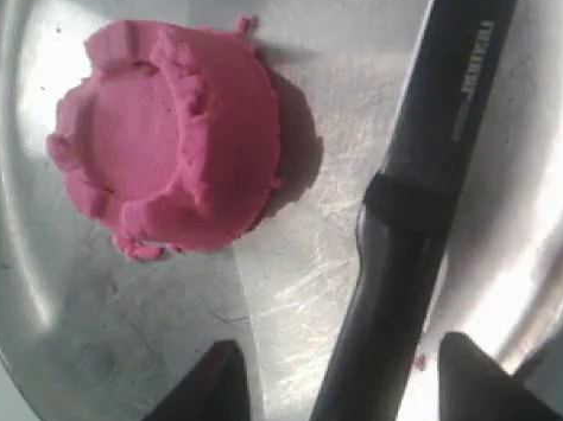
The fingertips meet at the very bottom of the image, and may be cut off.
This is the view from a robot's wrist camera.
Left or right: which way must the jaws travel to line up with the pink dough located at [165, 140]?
Left
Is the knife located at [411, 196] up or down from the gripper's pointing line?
Up
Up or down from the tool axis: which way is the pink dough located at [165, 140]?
Up
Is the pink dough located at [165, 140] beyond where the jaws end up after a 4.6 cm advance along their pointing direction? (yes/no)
Yes
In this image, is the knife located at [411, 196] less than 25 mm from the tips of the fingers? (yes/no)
No
